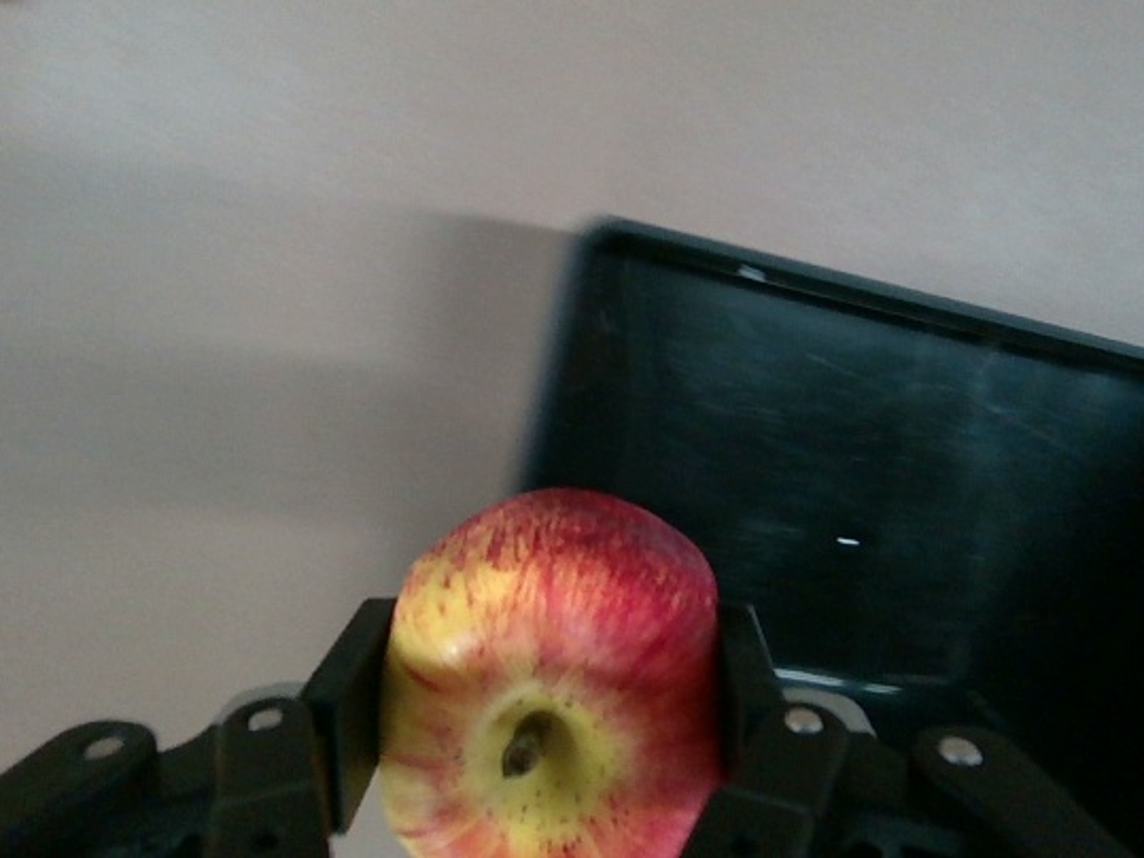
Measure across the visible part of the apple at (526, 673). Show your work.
Real size ~ 5.5 cm
Edge pixels: (387, 673), (716, 673)
Apparent size = 716 - 387 = 329 px
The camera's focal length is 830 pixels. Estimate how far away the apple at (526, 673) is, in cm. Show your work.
Depth = focal length * real size / apparent size = 830 * 5.5 / 329 = 13.9 cm
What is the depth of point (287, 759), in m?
0.10
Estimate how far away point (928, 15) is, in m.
0.34
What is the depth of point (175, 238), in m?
0.33
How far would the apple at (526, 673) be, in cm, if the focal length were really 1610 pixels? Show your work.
Depth = focal length * real size / apparent size = 1610 * 5.5 / 329 = 26.9 cm
